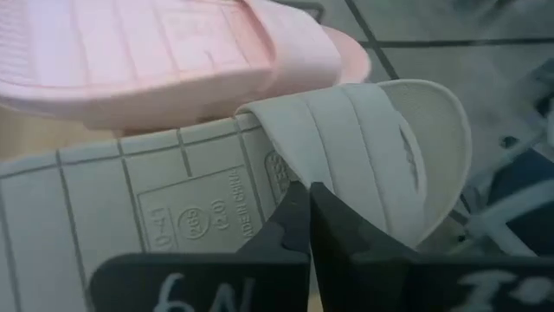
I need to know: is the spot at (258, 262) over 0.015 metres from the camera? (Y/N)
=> Y.
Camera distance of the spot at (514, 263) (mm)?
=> About 34 millimetres.
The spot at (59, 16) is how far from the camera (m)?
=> That's 0.166 metres.
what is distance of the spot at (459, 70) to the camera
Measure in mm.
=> About 2170 millimetres.
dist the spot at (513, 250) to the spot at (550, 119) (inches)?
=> approx 17.4 inches
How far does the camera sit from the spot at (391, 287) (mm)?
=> Roughly 41 millimetres.
